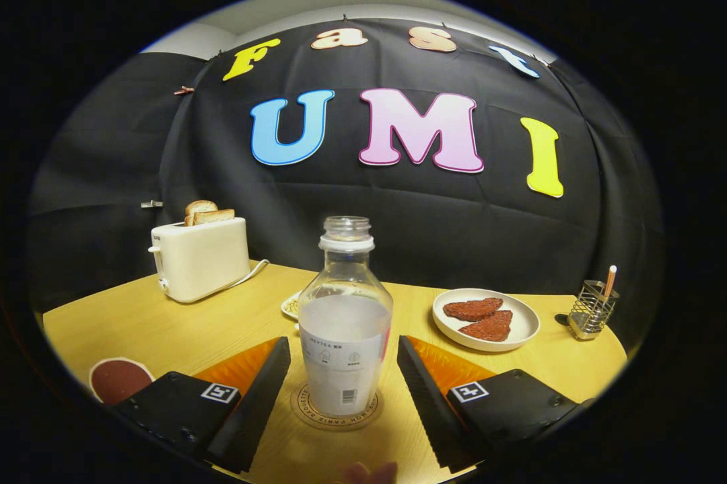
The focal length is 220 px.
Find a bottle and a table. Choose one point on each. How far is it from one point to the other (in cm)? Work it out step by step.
Bottle: pixel (346, 316), depth ≈ 10.7 cm
Table: pixel (181, 329), depth ≈ 24.7 cm
Gap in the image plane ≈ 27.8 cm
Depth gap = 24.7 − 10.7 = 14.0 cm
Straight-line distance = √(gap in the image plane² + depth gap²) = √(27.8² + 14.0²) = 31.1 cm
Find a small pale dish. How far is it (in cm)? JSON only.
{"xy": [290, 306], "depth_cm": 33.1}
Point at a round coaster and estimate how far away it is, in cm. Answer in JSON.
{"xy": [309, 411], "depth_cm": 13.2}
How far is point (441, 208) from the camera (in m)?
0.52
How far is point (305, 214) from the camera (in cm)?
62.8
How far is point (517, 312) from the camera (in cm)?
28.0
